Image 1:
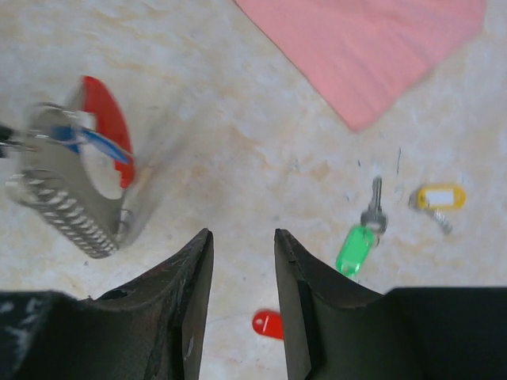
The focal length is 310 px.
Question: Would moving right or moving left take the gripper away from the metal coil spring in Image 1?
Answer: right

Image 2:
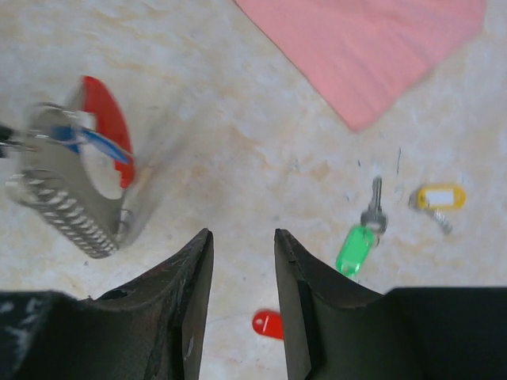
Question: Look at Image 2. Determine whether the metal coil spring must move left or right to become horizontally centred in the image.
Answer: right

